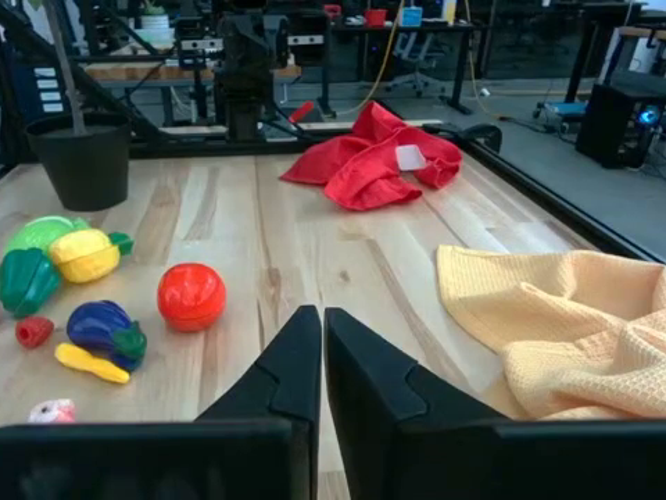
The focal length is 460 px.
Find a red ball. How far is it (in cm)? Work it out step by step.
Pixel: (190, 297)
Edge pixels: (157, 297), (225, 297)
Apparent size = 225 − 157 = 68 px
True size ≈ 5.2 cm
Depth = focal length × true size ÷ apparent size = 460 × 5.2 ÷ 68 = 35.2 cm
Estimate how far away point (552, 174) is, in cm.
299.8
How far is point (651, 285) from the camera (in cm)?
35.2
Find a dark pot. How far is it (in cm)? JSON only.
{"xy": [83, 160], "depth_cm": 51.5}
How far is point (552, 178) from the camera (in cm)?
292.3
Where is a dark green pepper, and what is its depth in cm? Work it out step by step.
Pixel: (28, 270)
Edge pixels: (1, 302), (46, 257)
Apparent size = √((46 − 1)² + (302 − 257)²) = 64 px
True size ≈ 4.9 cm
Depth = focal length × true size ÷ apparent size = 460 × 4.9 ÷ 64 = 35.2 cm
